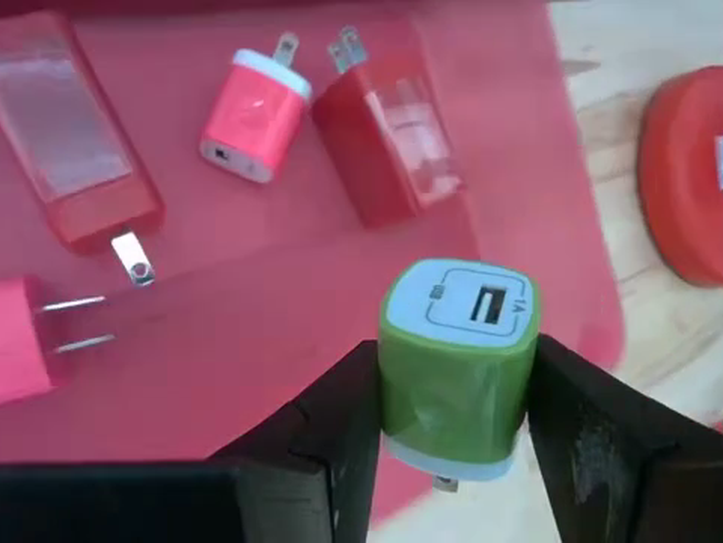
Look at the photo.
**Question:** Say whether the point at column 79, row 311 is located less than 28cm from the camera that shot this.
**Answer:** yes

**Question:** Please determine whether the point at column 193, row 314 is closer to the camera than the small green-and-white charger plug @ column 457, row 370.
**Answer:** no

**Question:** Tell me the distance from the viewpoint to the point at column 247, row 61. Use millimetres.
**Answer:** 168mm

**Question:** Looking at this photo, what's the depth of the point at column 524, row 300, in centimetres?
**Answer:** 9.1cm

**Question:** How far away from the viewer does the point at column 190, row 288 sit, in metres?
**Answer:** 0.188m

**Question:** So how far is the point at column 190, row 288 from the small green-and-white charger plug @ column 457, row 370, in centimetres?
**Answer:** 13.2cm

